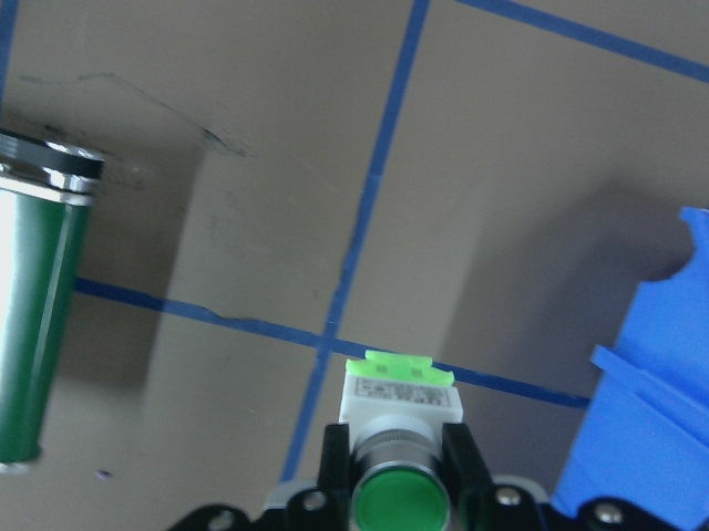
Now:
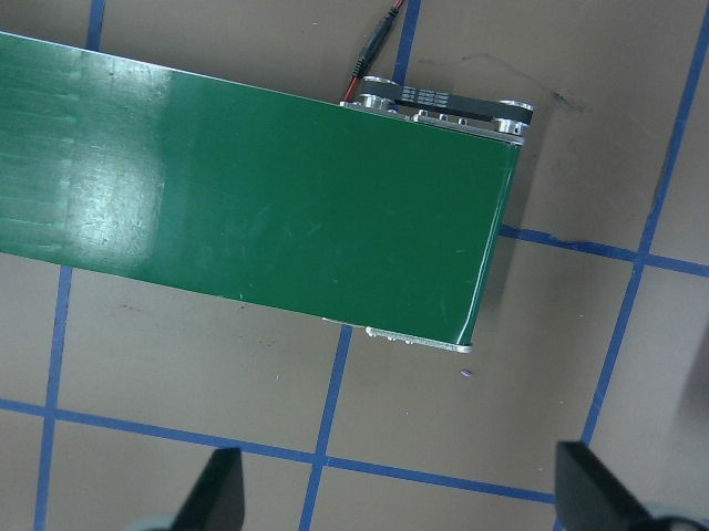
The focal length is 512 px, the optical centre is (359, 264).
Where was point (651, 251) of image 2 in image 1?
[340, 335]
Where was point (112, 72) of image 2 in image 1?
out of view
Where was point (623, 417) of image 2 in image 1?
out of view
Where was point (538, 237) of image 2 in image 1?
[192, 311]
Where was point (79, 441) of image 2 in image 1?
out of view
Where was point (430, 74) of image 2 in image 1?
[36, 94]
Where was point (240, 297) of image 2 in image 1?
out of view
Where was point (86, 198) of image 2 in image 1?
out of view
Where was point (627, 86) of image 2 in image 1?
[300, 129]
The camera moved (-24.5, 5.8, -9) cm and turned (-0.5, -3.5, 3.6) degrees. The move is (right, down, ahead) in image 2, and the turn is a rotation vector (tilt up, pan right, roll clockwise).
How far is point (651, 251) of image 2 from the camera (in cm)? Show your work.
Same point in image 1: (340, 335)
Lens distortion: small
Without the rotation = (340, 335) rotated by (0.5, 3.5, -3.6) degrees = (376, 331)
Parallax in x = 376 - 651 = -275 px
Pixels from centre = 376 - 359 = 17 px
Depth = (focal length * move right - pixels from centre * move ahead) / parallax = (512 * (-24.5) - 17 * (-9)) / (-275) = (-12544 - (-153)) / (-275) = -12391 / (-275) = 45.1 cm
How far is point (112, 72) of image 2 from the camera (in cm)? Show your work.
Same point in image 1: out of view, so can't triangulate
Depth by eye ~ 34.5 cm
